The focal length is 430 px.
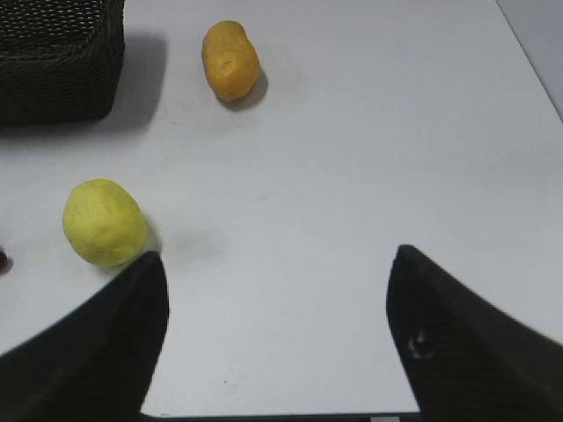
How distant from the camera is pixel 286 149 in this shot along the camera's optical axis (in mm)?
436

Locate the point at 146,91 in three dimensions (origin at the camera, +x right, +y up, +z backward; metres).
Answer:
(-0.164, 0.123, -0.519)

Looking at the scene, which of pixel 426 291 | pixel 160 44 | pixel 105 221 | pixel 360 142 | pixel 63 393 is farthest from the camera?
pixel 160 44

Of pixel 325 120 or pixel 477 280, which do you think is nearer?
pixel 477 280

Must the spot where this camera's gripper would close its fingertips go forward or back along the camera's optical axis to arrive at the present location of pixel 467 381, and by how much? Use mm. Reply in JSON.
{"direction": "back", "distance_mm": 43}

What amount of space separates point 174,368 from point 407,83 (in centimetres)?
37.0

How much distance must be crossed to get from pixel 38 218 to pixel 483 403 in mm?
433

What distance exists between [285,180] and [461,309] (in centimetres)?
32.9

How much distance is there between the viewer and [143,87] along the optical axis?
524mm

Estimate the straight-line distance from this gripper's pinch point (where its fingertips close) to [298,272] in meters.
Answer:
0.232

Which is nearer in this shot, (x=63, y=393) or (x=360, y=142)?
(x=63, y=393)

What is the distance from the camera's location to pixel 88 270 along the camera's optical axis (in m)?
0.371

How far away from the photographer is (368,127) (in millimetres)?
443

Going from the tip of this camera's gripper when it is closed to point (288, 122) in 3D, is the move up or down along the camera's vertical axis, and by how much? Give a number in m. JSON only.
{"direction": "up", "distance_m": 0.103}

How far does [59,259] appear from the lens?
1.250ft

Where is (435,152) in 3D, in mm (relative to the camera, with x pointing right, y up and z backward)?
(145, 41, -414)

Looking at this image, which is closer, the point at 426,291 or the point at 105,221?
the point at 426,291

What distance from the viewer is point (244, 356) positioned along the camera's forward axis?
31.3 cm

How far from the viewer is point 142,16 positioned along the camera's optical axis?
630 mm

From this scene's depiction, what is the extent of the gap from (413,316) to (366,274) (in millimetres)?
245

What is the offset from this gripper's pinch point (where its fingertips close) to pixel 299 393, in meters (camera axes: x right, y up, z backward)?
(0.012, -0.109, -0.173)

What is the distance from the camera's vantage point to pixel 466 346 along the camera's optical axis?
78 millimetres

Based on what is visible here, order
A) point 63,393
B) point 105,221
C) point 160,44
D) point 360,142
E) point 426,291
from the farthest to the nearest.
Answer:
point 160,44 > point 360,142 > point 105,221 > point 426,291 > point 63,393

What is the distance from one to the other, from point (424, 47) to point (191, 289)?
39.0 cm

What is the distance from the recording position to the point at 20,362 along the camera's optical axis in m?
0.070

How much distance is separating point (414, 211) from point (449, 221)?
29mm

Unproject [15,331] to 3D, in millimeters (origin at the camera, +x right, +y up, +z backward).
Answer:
(-211, -107, -343)
